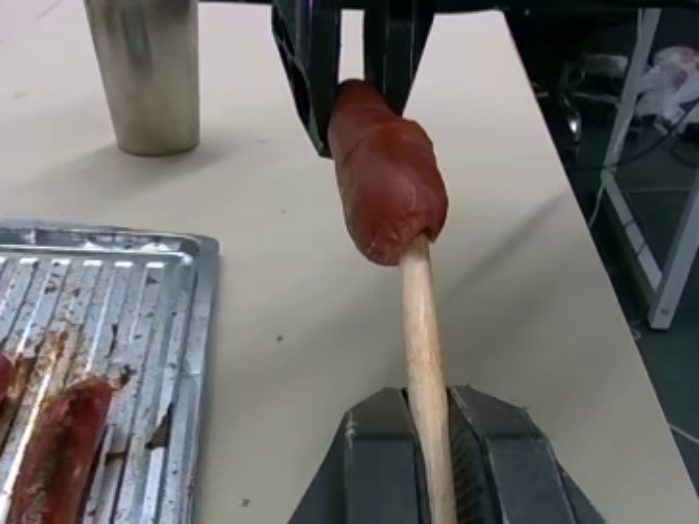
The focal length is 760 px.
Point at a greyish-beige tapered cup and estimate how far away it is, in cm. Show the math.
Pixel: (153, 64)
Edge pixels: (98, 64), (196, 62)
Span in pixels = √((196 - 98)² + (64 - 62)²) = 98 px
Actual span ≈ 5.1 cm
Depth = focal length · actual span / span in pixels = 760 · 5.1 / 98 = 39.6 cm
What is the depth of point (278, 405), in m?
0.247
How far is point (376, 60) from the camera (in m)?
0.196
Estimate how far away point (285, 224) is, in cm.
35.4
